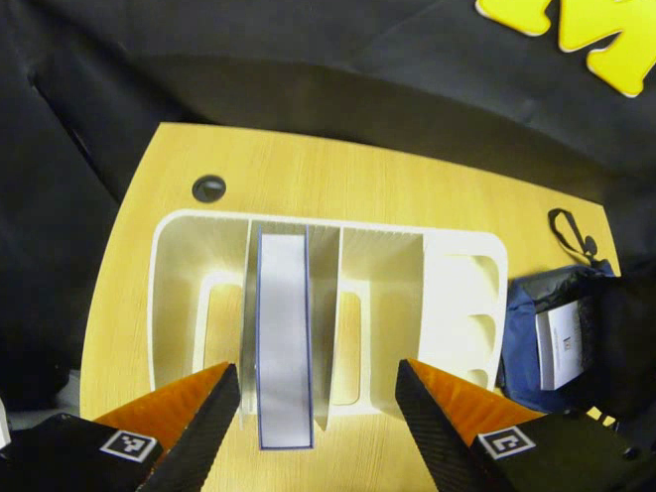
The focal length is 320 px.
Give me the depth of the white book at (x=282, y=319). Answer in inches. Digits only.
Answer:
7.0
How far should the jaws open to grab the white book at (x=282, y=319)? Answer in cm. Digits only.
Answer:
3.1
